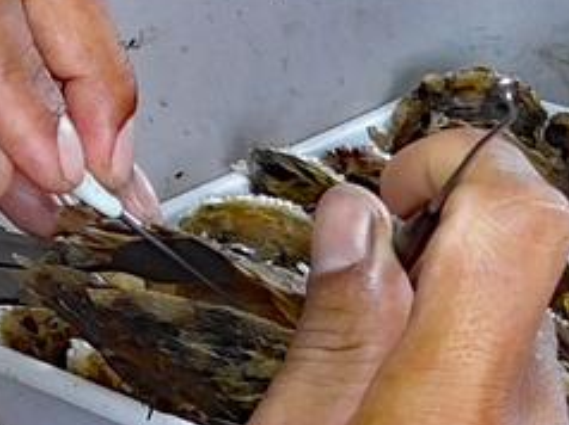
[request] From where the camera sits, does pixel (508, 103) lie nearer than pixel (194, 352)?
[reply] nope
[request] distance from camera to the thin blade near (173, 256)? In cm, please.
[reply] around 74 cm
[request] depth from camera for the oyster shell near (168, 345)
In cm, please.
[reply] around 78 cm
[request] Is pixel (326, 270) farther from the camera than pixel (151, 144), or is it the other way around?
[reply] pixel (151, 144)
